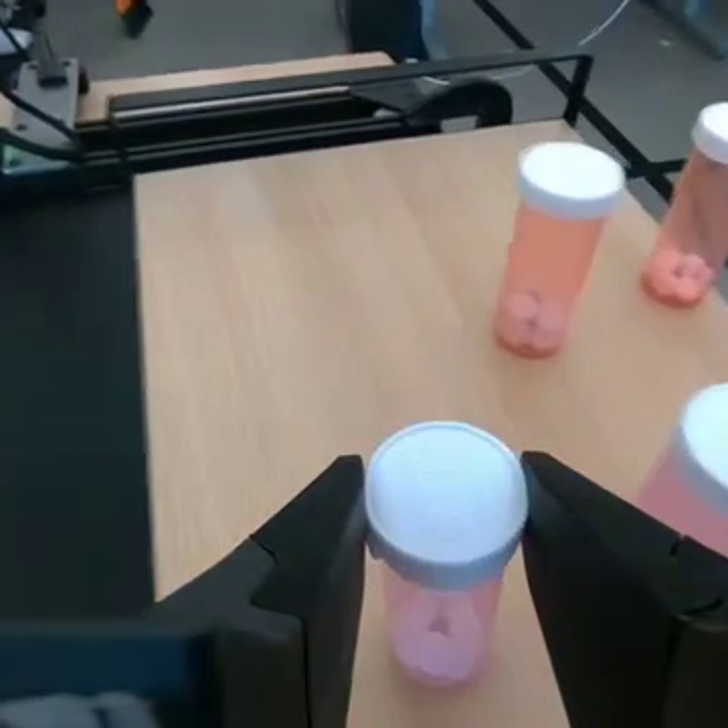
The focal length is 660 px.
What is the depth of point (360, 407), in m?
0.195
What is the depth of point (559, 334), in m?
0.204
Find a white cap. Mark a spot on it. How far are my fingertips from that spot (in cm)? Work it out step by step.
Where the fingertips would meet: pixel (438, 479), depth ≈ 10.9 cm
White cap: pixel (445, 502), depth ≈ 9.7 cm
Ahead = object depth − fingertip depth = 9.7 − 10.9 = -1.2 cm
Right of the fingertips ≈ 0.0 cm
Down from the fingertips ≈ 0.1 cm
Total distance = √(ahead² + right² + down²) = √((-1.2)² + 0.0² + 0.1²) = 1.2 cm
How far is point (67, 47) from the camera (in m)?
2.622
